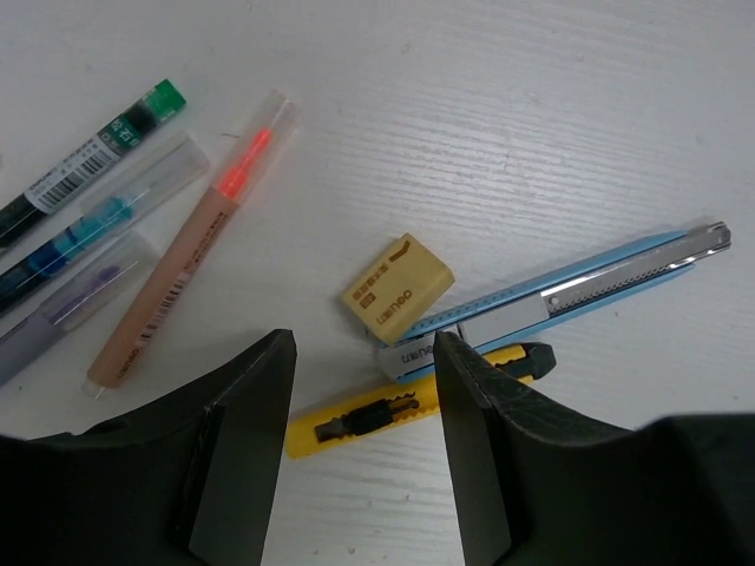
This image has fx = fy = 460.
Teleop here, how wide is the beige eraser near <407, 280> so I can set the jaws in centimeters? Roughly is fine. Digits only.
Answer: 3
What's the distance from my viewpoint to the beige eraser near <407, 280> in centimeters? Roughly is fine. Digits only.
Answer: 15
